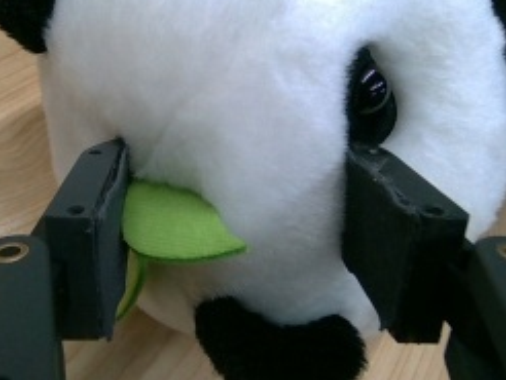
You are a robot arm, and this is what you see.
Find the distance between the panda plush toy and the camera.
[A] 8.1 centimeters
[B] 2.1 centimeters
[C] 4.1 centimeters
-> [A] 8.1 centimeters
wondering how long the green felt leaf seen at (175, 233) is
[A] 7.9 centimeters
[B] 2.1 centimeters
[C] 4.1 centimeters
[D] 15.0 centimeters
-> [B] 2.1 centimeters
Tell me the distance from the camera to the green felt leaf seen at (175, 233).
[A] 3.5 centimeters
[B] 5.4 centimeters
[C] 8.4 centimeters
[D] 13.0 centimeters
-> [C] 8.4 centimeters
